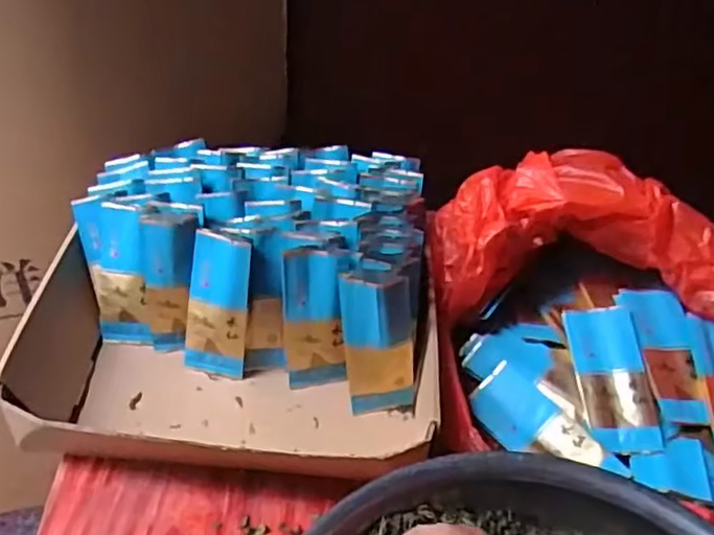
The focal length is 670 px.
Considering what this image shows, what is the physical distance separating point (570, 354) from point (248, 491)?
0.296m

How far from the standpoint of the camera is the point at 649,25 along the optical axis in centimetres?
108.0

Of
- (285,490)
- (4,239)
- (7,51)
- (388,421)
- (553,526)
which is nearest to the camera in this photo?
(553,526)

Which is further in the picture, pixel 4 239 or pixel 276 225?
pixel 4 239

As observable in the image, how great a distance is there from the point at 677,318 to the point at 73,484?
52.0 centimetres

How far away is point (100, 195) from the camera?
60.3cm

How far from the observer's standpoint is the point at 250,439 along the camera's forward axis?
546mm

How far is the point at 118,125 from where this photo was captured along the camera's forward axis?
2.551ft

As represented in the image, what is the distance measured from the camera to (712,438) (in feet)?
1.818

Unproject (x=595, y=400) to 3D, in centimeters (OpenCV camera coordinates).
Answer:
(19.8, 11.1, 57.0)

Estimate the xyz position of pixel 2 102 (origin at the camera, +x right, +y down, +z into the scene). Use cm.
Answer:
(-37.1, -17.2, 68.2)

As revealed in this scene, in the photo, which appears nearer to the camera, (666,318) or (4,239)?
(666,318)

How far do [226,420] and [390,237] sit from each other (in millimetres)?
206

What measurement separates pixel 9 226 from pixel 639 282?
0.673 m

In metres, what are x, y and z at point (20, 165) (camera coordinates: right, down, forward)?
(-0.376, -0.114, 0.729)

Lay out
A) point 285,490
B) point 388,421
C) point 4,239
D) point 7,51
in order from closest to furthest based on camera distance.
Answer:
point 285,490 → point 388,421 → point 7,51 → point 4,239

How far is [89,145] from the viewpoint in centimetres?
77.0

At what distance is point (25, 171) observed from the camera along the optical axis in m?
0.736

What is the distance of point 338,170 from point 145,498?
1.108 ft

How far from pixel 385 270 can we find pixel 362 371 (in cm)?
8.8

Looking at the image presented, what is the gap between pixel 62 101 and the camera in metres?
0.726

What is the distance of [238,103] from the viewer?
82.9 centimetres
